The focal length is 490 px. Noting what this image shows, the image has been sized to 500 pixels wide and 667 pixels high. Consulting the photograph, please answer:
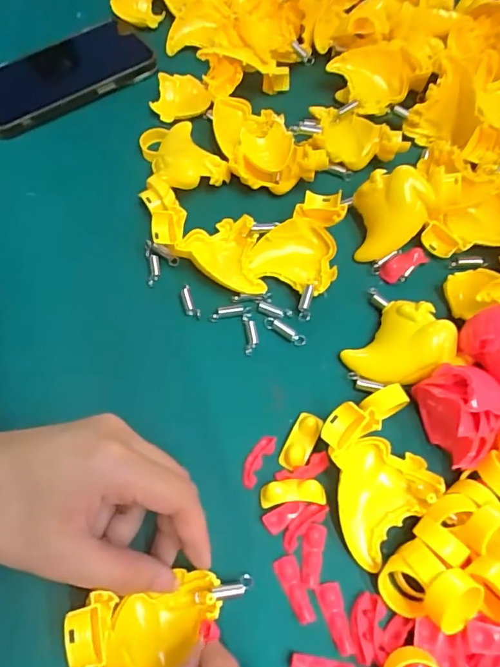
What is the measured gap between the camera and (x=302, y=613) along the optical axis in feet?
0.749

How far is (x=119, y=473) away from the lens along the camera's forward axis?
8.02 inches

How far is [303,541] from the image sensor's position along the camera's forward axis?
0.245 meters

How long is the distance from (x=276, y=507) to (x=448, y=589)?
8.4cm

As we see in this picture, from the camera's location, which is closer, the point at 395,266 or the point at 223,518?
the point at 223,518

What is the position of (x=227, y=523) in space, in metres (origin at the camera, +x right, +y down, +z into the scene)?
(-0.012, 0.099, 0.258)

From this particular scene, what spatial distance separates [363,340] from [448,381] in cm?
5.6

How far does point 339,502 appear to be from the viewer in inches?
9.54

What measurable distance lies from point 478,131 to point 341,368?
0.643 ft

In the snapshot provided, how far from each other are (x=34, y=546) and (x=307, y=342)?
0.178 metres

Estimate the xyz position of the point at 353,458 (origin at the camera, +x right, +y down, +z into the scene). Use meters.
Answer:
(0.054, 0.065, 0.256)

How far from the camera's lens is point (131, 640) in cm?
21.5

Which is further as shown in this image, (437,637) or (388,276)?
(388,276)

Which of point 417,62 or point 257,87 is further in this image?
point 257,87

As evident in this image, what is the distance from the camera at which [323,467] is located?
0.264 m

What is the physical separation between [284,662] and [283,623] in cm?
1.6

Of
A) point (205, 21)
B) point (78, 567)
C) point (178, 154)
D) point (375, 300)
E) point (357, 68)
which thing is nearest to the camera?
point (78, 567)

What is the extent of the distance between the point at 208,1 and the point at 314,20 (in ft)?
0.306

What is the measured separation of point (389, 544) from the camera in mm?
245

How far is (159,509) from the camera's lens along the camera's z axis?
211 mm

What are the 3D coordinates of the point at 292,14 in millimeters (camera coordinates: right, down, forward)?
(34, -254, 392)

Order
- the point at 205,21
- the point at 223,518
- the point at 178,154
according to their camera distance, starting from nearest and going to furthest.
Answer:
the point at 223,518, the point at 178,154, the point at 205,21

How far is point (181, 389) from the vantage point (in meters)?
0.305
